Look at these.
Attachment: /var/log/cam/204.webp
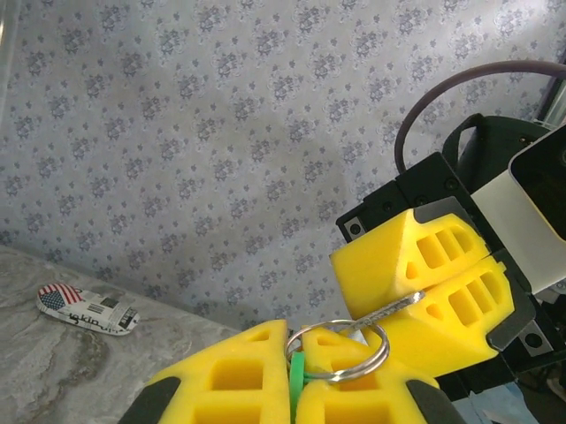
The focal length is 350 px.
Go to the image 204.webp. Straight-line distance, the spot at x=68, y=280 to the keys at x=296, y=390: 74.0 cm.
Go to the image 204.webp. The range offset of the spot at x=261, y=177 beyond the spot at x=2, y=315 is 18.8 cm.
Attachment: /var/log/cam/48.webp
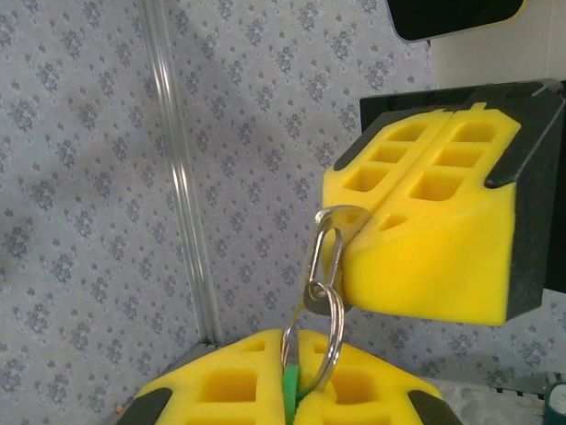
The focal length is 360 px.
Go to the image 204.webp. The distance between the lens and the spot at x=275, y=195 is 72.8 cm.
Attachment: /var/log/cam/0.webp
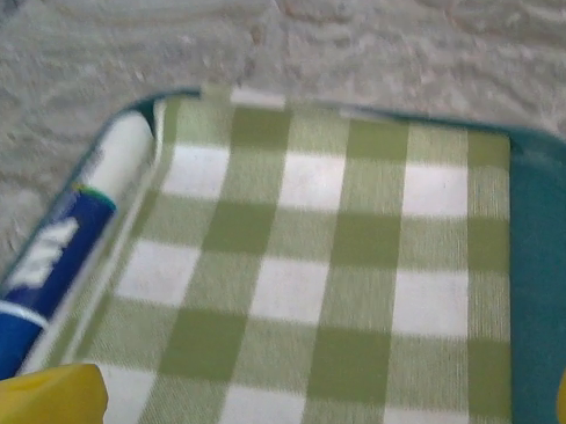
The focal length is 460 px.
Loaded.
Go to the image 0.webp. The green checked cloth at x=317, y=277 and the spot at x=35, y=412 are 10.4 cm apart.
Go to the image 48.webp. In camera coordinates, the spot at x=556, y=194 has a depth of 11.2 cm.
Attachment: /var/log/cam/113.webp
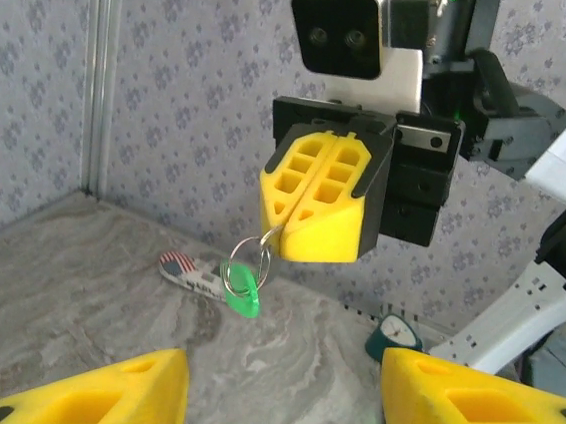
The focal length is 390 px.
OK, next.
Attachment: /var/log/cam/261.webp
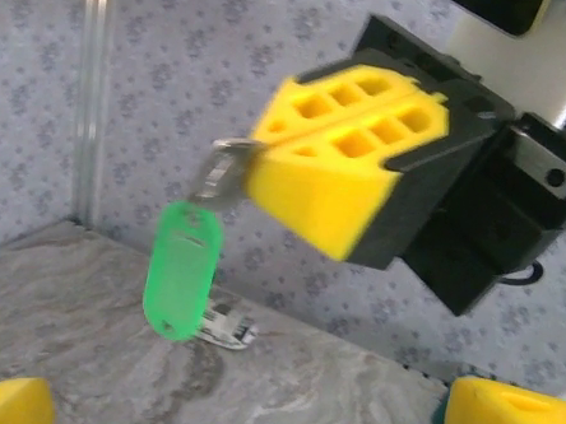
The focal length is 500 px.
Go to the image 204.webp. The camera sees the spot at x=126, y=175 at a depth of 72.3 cm.
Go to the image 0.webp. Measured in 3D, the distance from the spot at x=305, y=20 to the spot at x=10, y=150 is 17.7 cm.
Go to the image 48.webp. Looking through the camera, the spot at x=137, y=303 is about 76.6 cm away.
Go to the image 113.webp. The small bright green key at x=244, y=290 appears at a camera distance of 15.3 cm.
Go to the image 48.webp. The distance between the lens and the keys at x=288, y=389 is 6.5 cm.
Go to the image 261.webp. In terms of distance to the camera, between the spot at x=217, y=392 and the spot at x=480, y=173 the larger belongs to the spot at x=217, y=392.
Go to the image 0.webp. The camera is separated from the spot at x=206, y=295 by 16.7 cm.
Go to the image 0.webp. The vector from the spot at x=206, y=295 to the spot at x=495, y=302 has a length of 10.2 cm.
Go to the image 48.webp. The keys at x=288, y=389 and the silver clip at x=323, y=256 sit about 2.8 cm from each other.
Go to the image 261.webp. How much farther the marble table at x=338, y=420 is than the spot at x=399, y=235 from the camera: 44.2 cm.
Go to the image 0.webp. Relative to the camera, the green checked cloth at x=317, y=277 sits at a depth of 16.6 cm.
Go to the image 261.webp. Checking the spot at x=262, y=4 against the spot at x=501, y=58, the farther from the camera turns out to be the spot at x=262, y=4.
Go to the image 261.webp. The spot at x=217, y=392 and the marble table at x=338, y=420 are 15.0 cm apart.
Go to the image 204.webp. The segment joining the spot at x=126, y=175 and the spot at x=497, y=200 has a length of 71.6 cm.
